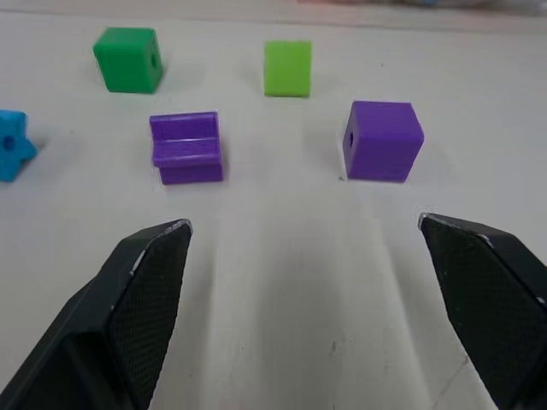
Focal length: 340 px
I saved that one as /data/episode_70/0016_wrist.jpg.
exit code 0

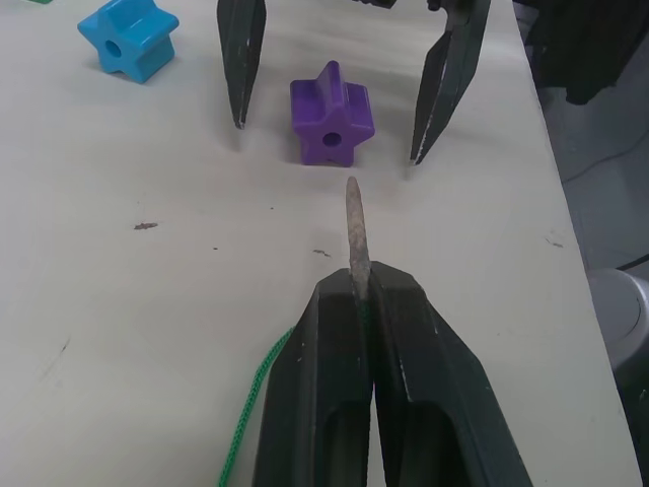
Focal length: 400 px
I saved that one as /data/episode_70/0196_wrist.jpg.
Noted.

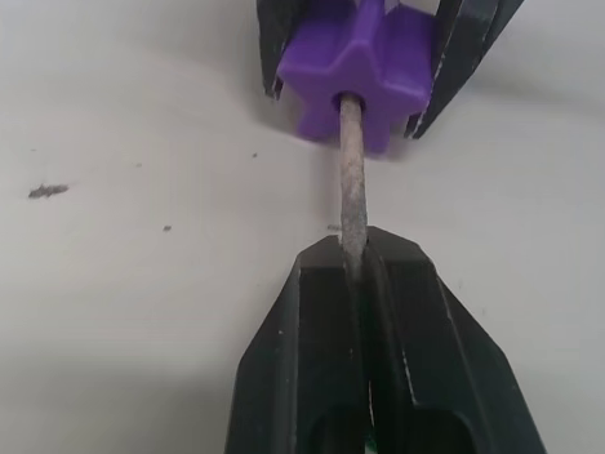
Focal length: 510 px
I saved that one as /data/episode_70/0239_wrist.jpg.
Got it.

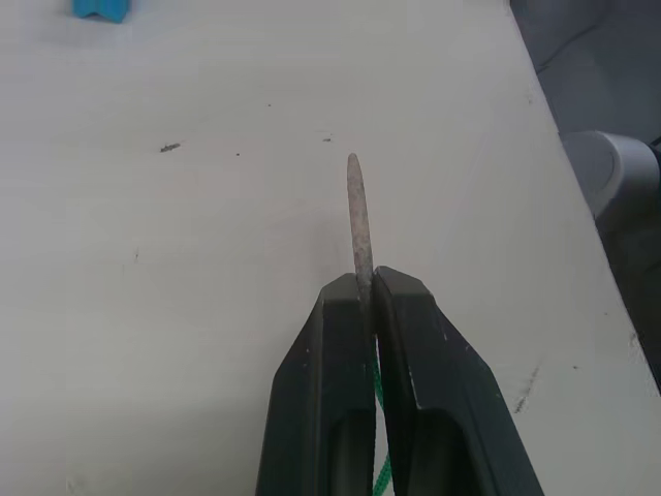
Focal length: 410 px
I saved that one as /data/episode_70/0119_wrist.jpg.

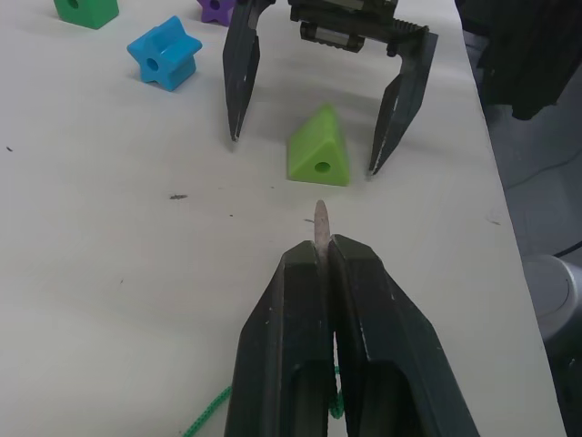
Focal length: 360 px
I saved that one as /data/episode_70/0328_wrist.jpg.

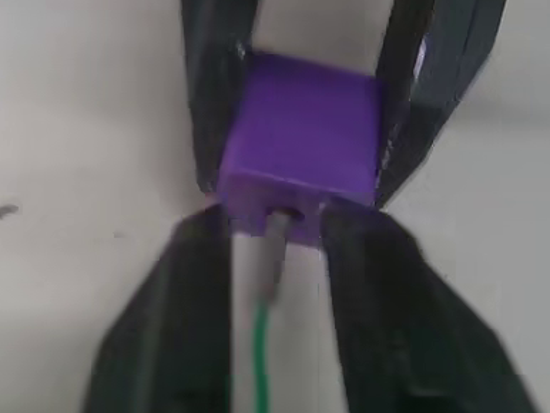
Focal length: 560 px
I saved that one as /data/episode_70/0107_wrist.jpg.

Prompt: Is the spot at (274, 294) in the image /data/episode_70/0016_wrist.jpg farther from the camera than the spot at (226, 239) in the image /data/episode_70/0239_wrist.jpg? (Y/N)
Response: Y

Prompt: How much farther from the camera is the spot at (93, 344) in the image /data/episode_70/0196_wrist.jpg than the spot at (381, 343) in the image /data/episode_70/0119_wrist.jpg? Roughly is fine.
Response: 3 cm

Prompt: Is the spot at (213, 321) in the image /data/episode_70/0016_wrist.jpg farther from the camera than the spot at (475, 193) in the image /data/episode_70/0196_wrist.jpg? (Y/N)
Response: N

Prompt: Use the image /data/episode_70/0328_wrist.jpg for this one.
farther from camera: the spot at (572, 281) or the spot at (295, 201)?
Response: The spot at (572, 281)

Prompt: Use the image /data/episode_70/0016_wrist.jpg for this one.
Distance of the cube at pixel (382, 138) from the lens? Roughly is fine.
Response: About 15 cm

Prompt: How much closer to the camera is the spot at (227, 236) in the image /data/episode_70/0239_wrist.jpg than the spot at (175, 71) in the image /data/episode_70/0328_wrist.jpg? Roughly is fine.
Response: 10 cm

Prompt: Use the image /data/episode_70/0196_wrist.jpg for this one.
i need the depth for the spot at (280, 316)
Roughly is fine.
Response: About 12 cm

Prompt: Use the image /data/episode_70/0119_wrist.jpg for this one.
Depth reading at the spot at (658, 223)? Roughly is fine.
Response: About 29 cm

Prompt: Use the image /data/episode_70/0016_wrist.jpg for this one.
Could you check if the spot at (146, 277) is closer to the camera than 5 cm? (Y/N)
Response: N

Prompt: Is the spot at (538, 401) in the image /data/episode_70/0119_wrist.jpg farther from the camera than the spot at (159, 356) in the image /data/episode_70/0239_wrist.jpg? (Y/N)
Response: Y

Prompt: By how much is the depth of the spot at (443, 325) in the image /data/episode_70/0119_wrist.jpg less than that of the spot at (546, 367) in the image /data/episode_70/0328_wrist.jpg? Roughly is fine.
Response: 6 cm

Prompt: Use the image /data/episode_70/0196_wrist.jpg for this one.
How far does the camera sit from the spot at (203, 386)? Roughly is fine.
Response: About 11 cm

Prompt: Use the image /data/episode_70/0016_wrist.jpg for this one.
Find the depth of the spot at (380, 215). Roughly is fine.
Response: About 15 cm

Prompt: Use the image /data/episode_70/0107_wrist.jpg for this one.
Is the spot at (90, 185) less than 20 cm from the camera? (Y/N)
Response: Y

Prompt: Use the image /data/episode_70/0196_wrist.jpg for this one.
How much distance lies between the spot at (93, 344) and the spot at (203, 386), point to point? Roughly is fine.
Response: About 3 cm

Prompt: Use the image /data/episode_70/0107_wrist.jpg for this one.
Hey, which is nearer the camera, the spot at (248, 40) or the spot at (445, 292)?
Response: The spot at (445, 292)

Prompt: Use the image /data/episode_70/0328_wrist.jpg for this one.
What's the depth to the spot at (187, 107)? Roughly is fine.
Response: About 20 cm

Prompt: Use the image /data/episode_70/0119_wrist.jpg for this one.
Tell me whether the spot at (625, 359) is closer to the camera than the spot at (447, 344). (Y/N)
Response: N

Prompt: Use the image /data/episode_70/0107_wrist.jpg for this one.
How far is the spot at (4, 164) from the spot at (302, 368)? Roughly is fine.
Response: About 8 cm

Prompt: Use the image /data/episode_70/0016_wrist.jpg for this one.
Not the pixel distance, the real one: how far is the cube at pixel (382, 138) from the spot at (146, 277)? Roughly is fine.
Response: About 11 cm

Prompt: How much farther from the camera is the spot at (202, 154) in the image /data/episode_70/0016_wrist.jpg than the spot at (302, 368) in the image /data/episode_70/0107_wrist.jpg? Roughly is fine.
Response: 3 cm

